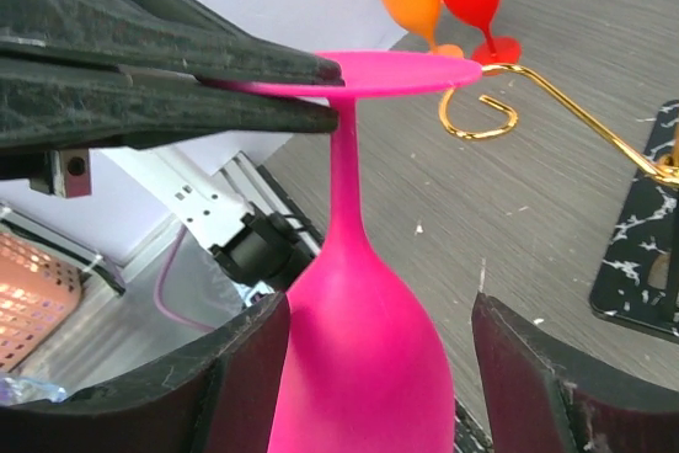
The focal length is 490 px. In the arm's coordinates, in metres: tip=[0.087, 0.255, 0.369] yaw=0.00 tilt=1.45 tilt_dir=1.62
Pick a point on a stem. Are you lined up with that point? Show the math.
Stem: pixel (346, 223)
Spot straight below the gripper: (380, 305)
Error right in the picture ≈ -0.001 m
Error up in the picture ≈ 0.019 m
Picture right, in the arm's axes = (cos(yaw), sin(yaw)) = (cos(0.00), sin(0.00)) = (1.000, 0.000)
Picture up, in the arm's axes = (-sin(yaw), cos(yaw)) = (0.000, 1.000)
Move = error right × picture right + error up × picture up = -0.001 × (1.000, 0.000) + 0.019 × (0.000, 1.000) = (-0.001, 0.019) m
Goal = tip + move = (0.087, 0.255) + (-0.001, 0.019) = (0.086, 0.274) m
Length of the move = √((-0.001)² + 0.019²) = 0.019 m
Lined up (within 0.02 m)? 0.019 < 0.02, so yes
